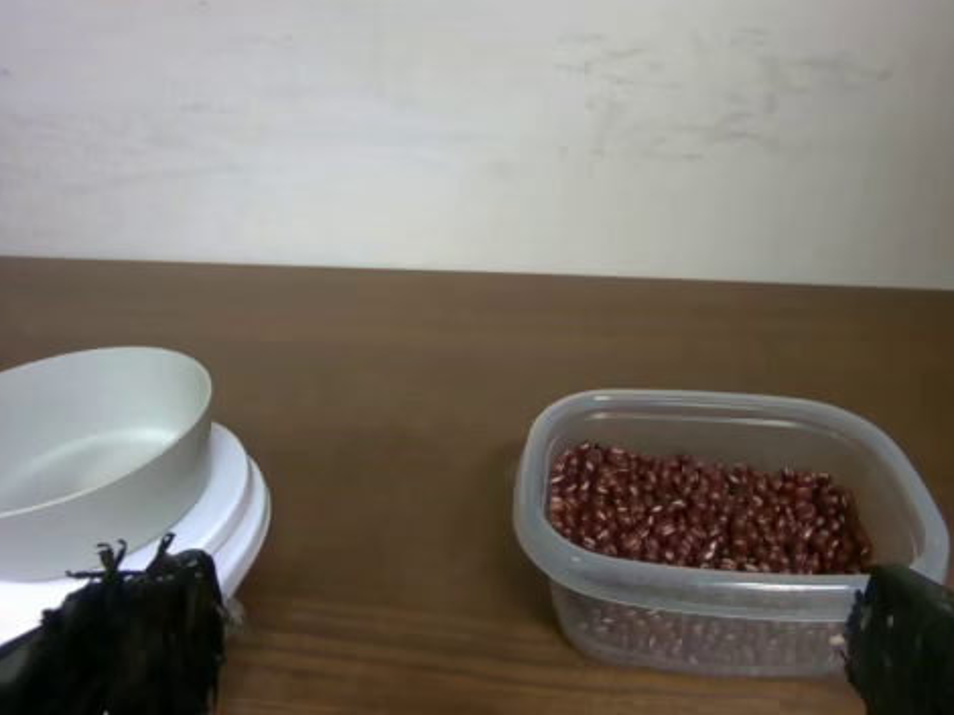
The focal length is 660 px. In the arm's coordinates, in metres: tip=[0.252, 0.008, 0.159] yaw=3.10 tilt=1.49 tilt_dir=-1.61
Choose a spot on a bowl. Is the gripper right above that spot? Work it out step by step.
Bowl: at (53, 458)
Going straight down, the gripper lands: below the image
Offset right in the image ≈ -0.241 m
Offset up in the image ≈ 0.182 m
Image right, in the arm's axes = (cos(yaw), sin(yaw)) = (cos(3.10), sin(3.10)) = (-0.999, 0.042)
Image up, in the arm's axes = (-sin(yaw), cos(yaw)) = (-0.042, -0.999)
Move = offset right × image right + offset up × image up = -0.241 × (-0.999, 0.042) + 0.182 × (-0.042, -0.999) = (0.233, -0.192) m
Goal = tip + move = (0.252, 0.008) + (0.233, -0.192) = (0.485, -0.184) m
Length of the move = √(0.233² + (-0.192)²) = 0.302 m
Lined up (within 0.02 m)? 0.302 ≥ 0.02, so no
